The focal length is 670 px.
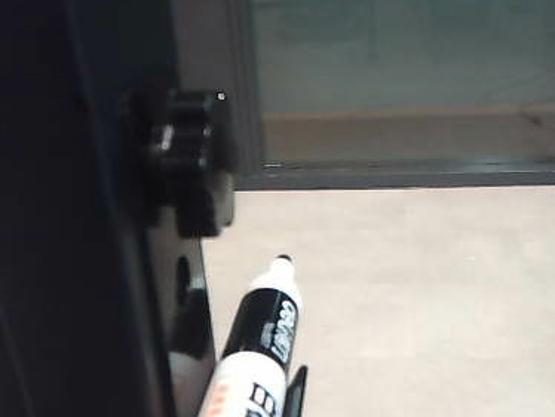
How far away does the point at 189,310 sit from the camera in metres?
0.12

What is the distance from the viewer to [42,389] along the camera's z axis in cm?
10.2

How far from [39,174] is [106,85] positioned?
0.046ft

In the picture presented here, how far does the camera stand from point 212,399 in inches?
4.67

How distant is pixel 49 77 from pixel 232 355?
7.0 cm

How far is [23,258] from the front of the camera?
92 millimetres

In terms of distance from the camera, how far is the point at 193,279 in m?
0.12

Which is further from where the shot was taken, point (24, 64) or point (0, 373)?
point (0, 373)

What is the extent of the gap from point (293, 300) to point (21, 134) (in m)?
0.09

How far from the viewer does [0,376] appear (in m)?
0.11

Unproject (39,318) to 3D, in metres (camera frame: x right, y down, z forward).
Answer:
(-0.034, 0.016, 0.096)

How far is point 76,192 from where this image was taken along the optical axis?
0.09 metres

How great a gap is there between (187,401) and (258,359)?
0.02 m

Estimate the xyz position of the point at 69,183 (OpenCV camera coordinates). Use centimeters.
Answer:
(-2.6, -0.3, 8.6)

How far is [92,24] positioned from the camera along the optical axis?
0.268ft

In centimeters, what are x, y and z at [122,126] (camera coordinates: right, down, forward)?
(-2.0, -1.1, 8.9)

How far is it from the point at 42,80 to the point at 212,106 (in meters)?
0.03

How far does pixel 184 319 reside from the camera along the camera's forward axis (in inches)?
4.45

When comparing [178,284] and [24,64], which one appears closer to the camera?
[24,64]
